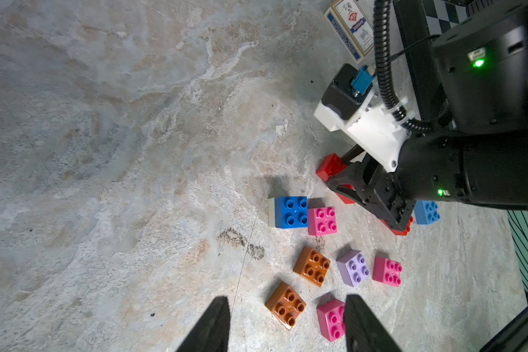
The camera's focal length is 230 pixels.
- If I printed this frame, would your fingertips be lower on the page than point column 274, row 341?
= no
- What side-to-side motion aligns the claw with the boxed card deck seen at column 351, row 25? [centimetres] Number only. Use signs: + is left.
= -10.8
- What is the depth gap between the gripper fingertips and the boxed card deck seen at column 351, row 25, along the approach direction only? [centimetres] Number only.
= 37.2
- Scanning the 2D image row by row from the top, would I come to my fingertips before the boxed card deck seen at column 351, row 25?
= no
